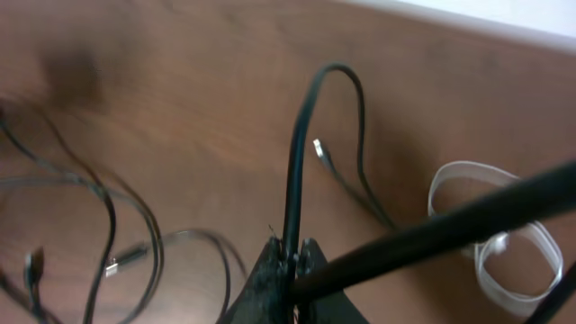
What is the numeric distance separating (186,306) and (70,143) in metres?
0.265

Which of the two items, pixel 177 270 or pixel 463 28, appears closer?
pixel 177 270

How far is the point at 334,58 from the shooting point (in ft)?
1.516

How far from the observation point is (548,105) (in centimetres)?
44.2

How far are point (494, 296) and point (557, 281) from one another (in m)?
0.081

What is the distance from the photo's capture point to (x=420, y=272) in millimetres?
340

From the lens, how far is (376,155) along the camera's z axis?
39.8 cm

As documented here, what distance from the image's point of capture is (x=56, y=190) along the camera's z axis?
36.2cm

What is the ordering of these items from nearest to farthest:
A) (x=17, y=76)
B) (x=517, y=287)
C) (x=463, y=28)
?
(x=517, y=287) < (x=17, y=76) < (x=463, y=28)

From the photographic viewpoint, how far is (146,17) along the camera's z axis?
1.579 ft

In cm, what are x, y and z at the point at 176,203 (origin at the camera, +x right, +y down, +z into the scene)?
(-13.4, 5.3, 36.1)

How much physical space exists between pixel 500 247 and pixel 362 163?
0.640ft

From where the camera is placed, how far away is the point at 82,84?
0.425 metres

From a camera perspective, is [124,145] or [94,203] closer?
[94,203]

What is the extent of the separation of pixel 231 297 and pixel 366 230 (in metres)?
0.176

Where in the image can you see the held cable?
(295,171)

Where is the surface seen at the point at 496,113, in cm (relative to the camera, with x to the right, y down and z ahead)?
(31.6, -7.0, 43.3)

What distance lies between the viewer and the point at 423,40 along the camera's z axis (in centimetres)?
48.4
